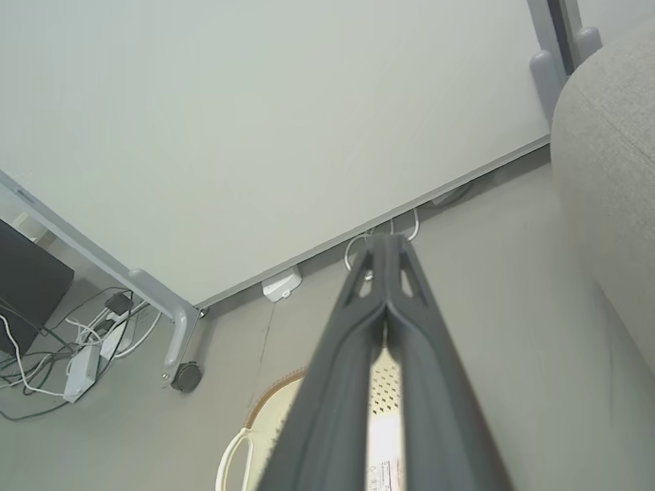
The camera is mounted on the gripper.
From the camera, how far is the surface at [480, 229]?
About 0.752 meters
Along the viewing direction, how far away is the surface at [324, 202]?
About 0.823 meters
Tell me the distance from the camera to the surface at [340, 113].
About 0.693 meters
Using depth, how far is the surface at [484, 281] from the surface at [340, 113]?
About 0.395 meters
